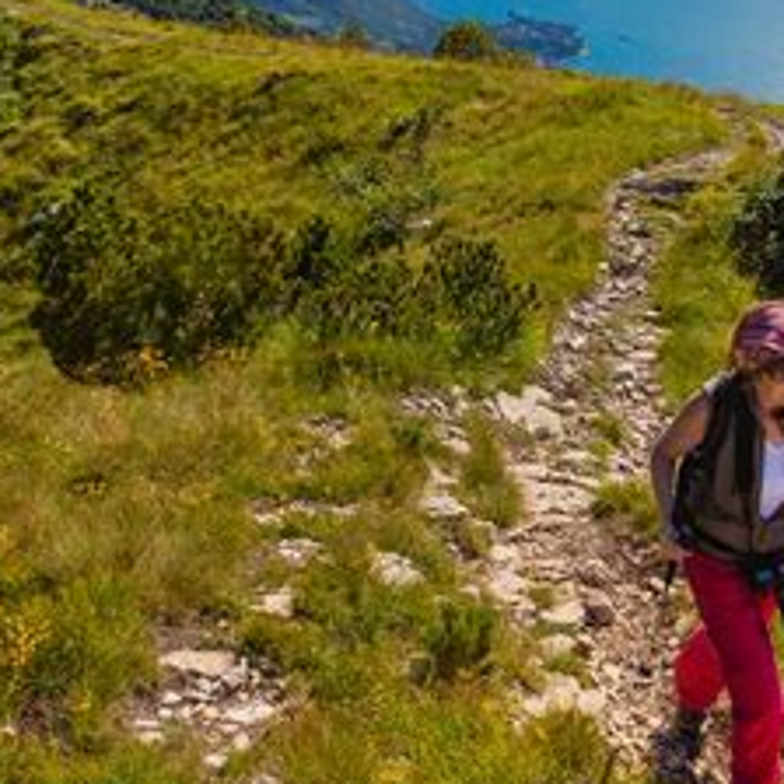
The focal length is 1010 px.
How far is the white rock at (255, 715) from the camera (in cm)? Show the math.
Edge pixels: (223, 715), (279, 710)
Physical size ≈ 35.3 cm
Size in the image = √((279 − 223)² + (715 − 710)²) = 56 px
Depth = focal length × physical size ÷ size in the image = 1010 × 35.3 ÷ 56 = 636.7 cm
